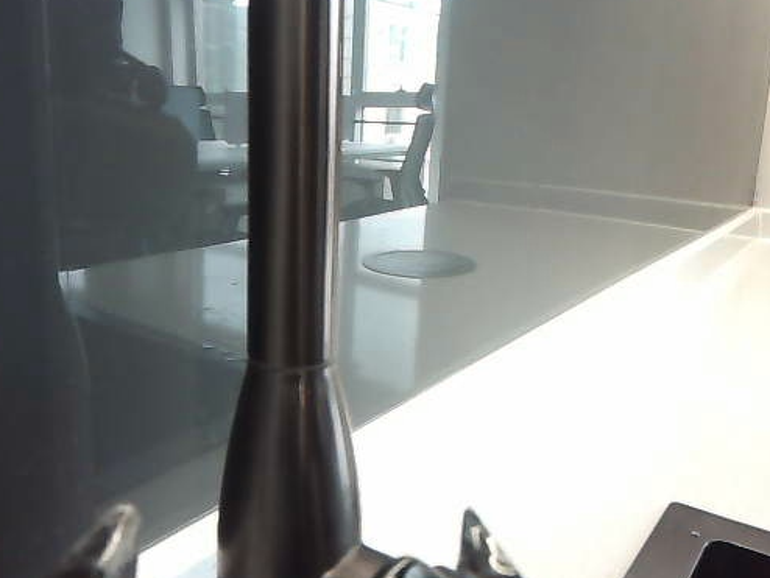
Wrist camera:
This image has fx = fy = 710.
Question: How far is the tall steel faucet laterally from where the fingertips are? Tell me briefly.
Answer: Looks like 0.9 centimetres to the left.

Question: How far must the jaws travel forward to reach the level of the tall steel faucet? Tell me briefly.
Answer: Something like 5.5 centimetres.

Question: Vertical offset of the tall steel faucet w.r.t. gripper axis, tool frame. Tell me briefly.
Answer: Looks like 7.7 centimetres down.

